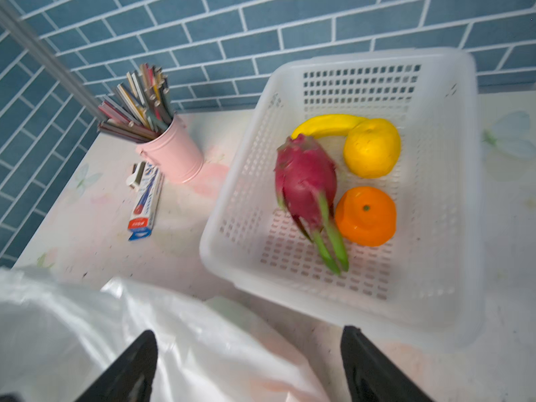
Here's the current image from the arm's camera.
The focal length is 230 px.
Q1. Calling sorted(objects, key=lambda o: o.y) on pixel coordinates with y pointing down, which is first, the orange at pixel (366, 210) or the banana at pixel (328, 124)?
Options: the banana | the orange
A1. the banana

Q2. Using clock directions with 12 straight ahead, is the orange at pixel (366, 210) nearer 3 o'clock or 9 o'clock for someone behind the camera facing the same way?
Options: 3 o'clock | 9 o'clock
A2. 3 o'clock

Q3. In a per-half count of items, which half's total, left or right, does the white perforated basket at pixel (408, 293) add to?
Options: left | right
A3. right

